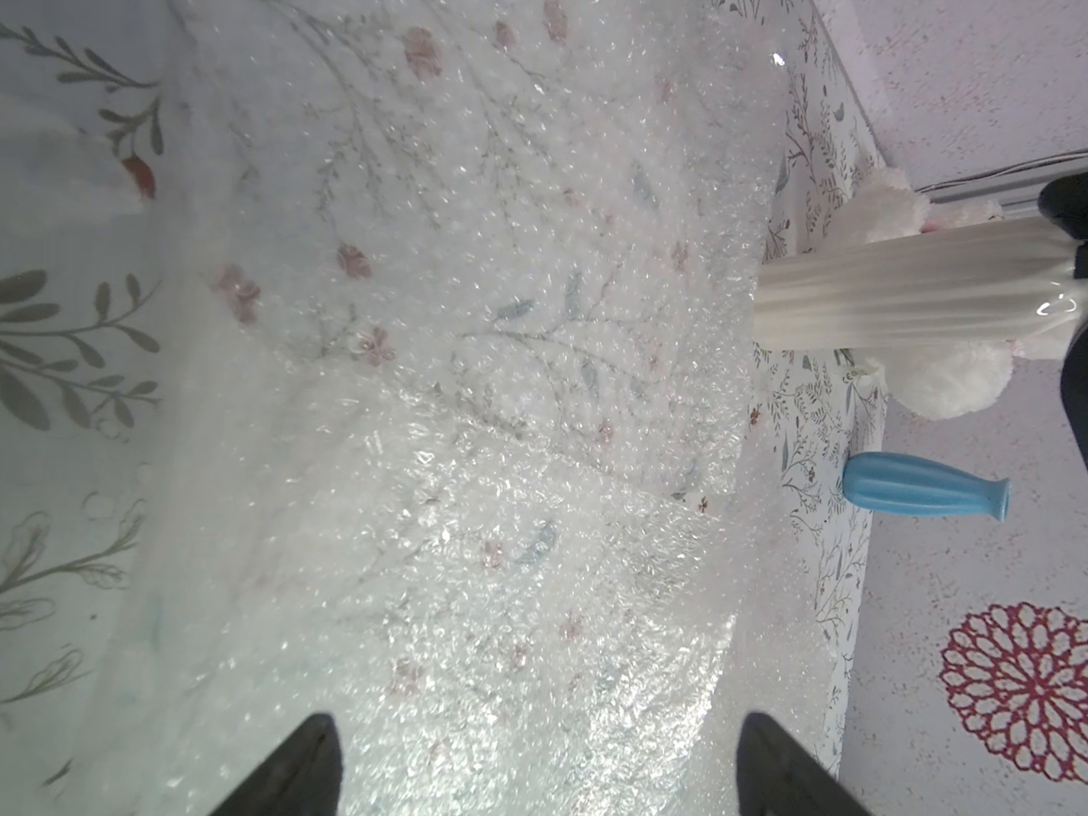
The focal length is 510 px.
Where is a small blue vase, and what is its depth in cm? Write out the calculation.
Pixel: (894, 483)
Edges: (922, 515), (930, 461)
Size in the image = √((930 - 922)² + (515 - 461)²) = 55 px
True size ≈ 4.9 cm
Depth = focal length × true size / size in the image = 510 × 4.9 / 55 = 45.4 cm
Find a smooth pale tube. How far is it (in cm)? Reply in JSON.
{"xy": [980, 283], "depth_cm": 26.5}
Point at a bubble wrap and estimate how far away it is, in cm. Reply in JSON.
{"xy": [482, 177], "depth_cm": 18.7}
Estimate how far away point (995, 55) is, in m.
0.46
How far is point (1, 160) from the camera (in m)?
0.11
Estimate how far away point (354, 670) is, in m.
0.17
